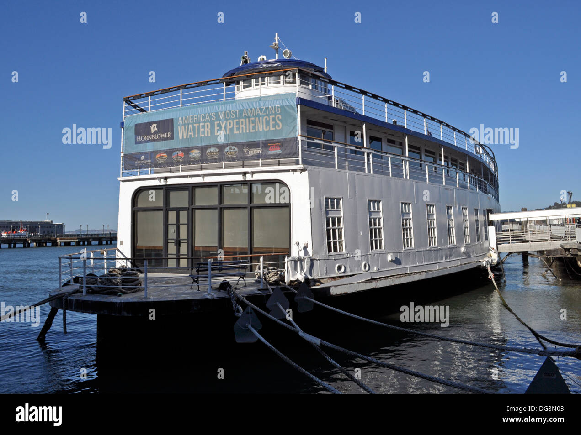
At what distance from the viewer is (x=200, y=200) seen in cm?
1460

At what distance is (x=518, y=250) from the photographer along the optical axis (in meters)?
27.5

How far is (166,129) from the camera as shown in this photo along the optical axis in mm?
15008

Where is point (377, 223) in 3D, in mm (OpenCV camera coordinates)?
(3166, 230, 15443)

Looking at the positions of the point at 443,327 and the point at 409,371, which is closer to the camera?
the point at 409,371

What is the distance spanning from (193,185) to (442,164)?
47.9ft

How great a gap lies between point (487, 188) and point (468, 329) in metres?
19.0

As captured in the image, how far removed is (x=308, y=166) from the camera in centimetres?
1291

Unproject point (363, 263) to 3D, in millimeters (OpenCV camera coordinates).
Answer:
(2415, 1517, 14153)

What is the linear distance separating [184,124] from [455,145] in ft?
48.5

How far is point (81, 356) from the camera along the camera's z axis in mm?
13302

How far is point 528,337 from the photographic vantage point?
13458mm

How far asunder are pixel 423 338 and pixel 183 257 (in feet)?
25.9

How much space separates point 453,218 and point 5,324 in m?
21.4

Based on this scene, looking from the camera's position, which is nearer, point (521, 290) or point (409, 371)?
point (409, 371)

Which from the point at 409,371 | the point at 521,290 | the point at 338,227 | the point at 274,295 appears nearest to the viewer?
the point at 409,371

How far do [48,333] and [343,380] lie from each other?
510 inches

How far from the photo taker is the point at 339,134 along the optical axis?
16.4 m

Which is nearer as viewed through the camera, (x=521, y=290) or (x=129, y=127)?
(x=129, y=127)

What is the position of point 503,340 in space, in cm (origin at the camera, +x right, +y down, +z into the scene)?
(650, 377, 1303)

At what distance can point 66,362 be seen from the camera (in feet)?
41.6

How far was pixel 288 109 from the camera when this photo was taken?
523 inches

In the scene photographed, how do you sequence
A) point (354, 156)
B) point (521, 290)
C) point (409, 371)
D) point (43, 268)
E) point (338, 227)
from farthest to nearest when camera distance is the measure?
point (43, 268) > point (521, 290) > point (354, 156) > point (338, 227) > point (409, 371)
